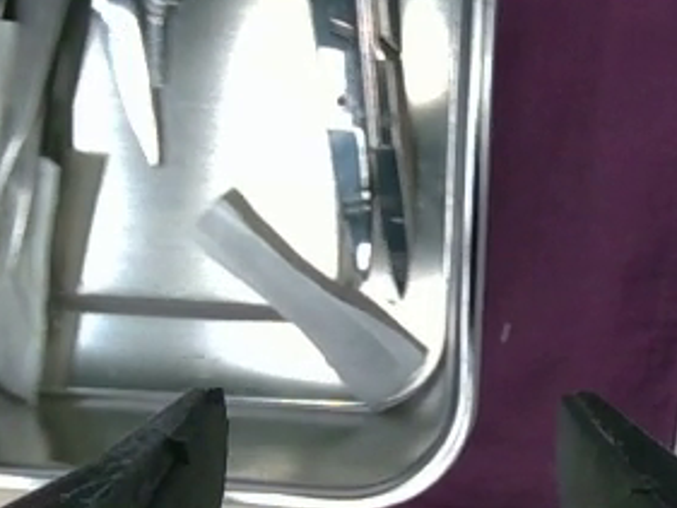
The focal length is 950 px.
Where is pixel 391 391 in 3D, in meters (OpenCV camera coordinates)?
(0.015, 0.038, 0.259)

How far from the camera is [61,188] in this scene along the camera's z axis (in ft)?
0.86

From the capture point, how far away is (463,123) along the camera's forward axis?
0.24 meters

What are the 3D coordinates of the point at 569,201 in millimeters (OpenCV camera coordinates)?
(61, -14, 244)

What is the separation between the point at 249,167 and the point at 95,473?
0.500 feet

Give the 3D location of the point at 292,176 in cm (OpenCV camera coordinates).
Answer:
(-1.2, -2.0, 25.3)

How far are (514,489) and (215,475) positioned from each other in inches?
5.65

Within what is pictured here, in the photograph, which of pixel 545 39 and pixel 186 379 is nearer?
pixel 545 39

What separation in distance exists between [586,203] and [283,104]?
0.08m

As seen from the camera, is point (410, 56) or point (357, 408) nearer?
point (410, 56)

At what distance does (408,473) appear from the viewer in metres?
0.22

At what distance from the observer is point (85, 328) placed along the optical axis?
0.27m

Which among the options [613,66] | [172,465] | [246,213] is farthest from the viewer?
[246,213]

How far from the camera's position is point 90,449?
0.862ft

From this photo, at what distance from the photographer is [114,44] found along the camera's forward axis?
0.25 m

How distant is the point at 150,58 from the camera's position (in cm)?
25.2

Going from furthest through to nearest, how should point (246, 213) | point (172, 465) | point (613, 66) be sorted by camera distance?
point (246, 213) → point (613, 66) → point (172, 465)

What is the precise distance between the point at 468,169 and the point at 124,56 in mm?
95

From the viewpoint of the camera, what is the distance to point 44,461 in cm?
25.3

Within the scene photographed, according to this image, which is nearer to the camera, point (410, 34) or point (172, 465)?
point (172, 465)

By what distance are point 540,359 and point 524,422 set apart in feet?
0.06

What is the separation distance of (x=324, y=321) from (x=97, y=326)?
65mm

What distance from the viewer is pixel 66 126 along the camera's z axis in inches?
10.16
